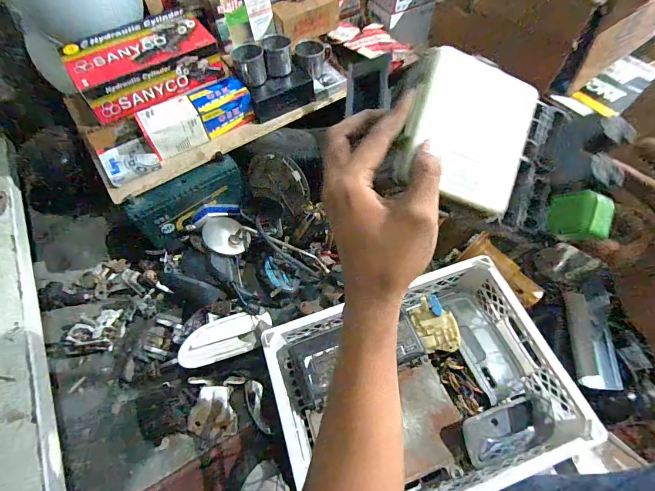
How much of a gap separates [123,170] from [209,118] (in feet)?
0.635

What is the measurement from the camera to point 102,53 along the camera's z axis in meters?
0.631

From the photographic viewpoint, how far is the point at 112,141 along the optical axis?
69.3 centimetres

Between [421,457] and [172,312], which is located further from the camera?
[172,312]

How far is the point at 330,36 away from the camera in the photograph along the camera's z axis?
826 mm

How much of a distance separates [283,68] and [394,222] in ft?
2.139

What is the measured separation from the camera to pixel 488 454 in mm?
543

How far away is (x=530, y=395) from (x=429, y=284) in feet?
0.791

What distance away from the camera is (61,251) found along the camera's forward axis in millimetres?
859

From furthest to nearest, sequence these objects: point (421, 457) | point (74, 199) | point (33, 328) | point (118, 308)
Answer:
1. point (74, 199)
2. point (118, 308)
3. point (33, 328)
4. point (421, 457)

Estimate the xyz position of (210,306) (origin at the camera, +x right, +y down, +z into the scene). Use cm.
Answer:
(-23.6, 12.3, 69.7)

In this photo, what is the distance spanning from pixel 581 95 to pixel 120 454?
115.2cm

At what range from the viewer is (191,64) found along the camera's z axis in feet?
2.176

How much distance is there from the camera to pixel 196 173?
72.0 centimetres

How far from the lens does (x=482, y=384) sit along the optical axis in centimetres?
61.0

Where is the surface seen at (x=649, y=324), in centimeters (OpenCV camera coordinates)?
(25.4, 6.2, 27.4)

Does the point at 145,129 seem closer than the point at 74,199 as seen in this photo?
Yes

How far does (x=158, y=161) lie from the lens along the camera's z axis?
27.19 inches

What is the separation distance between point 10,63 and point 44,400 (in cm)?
80.3

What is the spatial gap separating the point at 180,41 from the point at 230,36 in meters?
0.117

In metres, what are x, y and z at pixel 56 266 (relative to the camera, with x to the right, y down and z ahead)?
(-0.663, 0.051, 0.841)

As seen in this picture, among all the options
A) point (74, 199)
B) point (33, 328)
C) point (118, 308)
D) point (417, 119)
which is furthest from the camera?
point (74, 199)

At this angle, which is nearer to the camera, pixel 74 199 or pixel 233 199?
pixel 233 199
